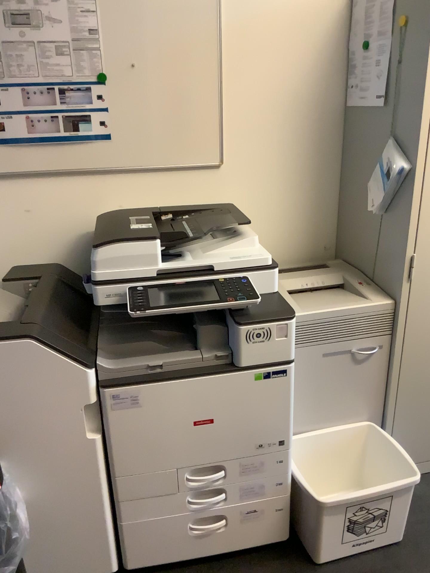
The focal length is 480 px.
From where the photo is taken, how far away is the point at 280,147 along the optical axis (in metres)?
1.92

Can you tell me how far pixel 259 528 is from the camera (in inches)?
65.0

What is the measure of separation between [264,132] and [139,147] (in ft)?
1.64

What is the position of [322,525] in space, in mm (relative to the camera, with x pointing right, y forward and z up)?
(361, 1582, -818)

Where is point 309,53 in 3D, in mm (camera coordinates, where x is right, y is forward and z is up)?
(365, 1825, 870)

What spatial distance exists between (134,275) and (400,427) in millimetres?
1242

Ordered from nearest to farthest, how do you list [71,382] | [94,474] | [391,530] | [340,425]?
[71,382] < [94,474] < [391,530] < [340,425]

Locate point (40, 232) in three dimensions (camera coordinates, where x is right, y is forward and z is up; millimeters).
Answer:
(-665, 1821, 182)

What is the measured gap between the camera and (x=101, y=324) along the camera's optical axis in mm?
1541

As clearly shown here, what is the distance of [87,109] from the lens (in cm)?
169

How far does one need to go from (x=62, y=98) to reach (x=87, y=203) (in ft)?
1.25

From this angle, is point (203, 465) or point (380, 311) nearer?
point (203, 465)

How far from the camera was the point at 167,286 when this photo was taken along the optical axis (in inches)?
56.6

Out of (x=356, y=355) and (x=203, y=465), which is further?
(x=356, y=355)

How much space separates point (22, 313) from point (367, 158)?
1.36 meters

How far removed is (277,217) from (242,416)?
91 cm

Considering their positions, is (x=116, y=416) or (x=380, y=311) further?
(x=380, y=311)

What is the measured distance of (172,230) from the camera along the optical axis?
154 cm

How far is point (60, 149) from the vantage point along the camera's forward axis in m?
1.72

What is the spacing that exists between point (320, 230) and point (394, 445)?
3.00 feet

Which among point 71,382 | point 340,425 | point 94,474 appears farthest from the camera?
point 340,425

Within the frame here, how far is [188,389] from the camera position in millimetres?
1396

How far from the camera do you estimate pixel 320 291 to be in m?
1.81
